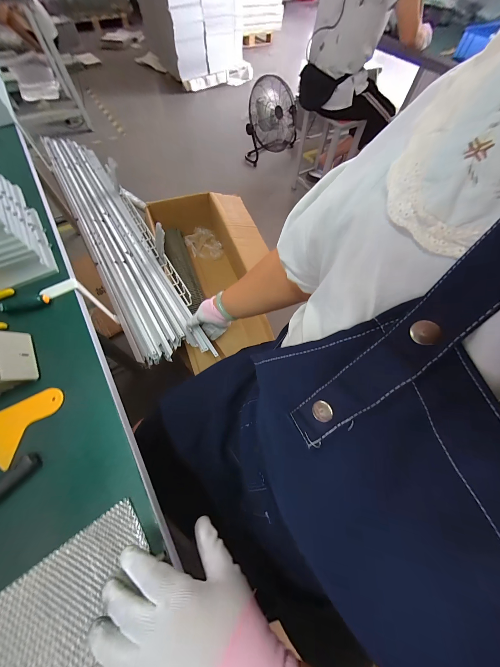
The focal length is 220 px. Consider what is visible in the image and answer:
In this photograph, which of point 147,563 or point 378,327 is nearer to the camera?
point 378,327

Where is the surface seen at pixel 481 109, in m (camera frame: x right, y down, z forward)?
(0.118, -0.114, 0.114)

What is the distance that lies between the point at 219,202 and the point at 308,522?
0.935 m

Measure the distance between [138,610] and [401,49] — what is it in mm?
2322

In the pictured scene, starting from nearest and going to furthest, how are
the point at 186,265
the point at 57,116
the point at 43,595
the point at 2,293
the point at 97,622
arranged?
the point at 97,622, the point at 43,595, the point at 2,293, the point at 186,265, the point at 57,116

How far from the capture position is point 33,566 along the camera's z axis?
0.240 meters

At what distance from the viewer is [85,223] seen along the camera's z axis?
683 millimetres

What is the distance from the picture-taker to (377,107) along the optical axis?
1.273 m

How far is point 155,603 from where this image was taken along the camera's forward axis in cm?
19.1

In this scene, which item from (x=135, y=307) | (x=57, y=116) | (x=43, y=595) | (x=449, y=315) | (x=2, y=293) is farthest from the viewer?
(x=57, y=116)

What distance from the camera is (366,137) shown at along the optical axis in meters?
1.416

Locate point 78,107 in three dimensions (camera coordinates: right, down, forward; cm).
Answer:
(-135.6, -178.5, 177.0)

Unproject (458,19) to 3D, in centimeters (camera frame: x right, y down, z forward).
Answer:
(120.4, -181.1, 129.2)

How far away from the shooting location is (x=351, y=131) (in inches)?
53.40

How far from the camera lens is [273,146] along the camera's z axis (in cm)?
193.2

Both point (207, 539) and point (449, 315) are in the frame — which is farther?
point (207, 539)

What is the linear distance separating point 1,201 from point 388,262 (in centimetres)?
59.4

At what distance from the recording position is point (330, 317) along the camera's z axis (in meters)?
0.172

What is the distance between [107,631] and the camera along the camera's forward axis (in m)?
0.194

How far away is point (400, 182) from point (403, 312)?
0.254 feet

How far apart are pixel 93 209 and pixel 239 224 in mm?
474

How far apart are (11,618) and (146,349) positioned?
1.273 ft

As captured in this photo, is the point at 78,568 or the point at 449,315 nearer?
the point at 449,315
